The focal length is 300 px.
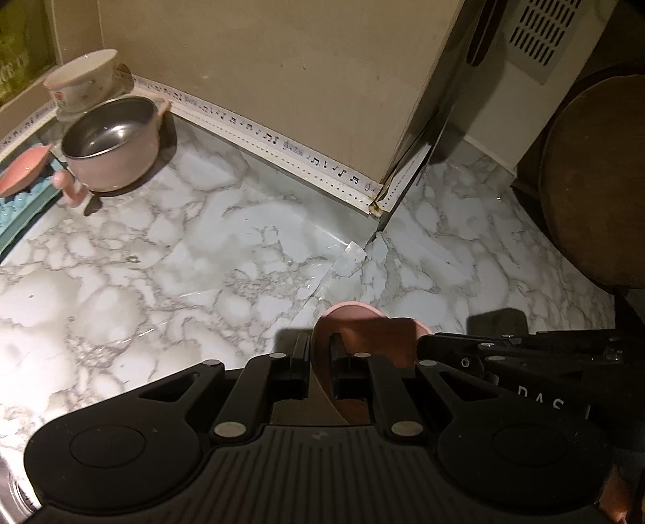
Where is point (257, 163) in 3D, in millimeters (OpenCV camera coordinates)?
(-64, -109, 299)

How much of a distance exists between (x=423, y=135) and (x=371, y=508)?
0.38 metres

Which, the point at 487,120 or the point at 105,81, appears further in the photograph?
the point at 487,120

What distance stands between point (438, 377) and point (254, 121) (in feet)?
0.94

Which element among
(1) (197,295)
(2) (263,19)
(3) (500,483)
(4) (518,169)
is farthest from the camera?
(4) (518,169)

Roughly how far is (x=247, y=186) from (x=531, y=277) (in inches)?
15.49

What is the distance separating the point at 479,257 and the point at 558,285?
17.0 cm

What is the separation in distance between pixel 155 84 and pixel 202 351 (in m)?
0.34

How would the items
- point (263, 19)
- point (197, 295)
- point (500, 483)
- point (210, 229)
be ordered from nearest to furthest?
point (500, 483), point (263, 19), point (197, 295), point (210, 229)

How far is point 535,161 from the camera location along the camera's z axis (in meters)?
0.36

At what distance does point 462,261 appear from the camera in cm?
33.4

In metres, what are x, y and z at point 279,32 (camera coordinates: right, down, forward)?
(-0.032, -0.188, 0.186)

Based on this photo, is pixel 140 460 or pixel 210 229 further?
pixel 210 229

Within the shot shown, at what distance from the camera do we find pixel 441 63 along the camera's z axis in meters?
0.16

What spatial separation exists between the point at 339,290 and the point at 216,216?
0.483 feet

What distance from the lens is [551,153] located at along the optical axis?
30.0cm

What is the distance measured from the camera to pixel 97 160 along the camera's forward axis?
228 mm

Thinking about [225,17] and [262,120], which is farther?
[262,120]

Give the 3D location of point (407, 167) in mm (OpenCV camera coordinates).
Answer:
(96, -110, 308)

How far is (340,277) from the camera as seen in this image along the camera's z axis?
0.29m

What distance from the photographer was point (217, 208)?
304 millimetres

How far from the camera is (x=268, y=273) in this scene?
0.28 m

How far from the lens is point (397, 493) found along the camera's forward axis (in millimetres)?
41
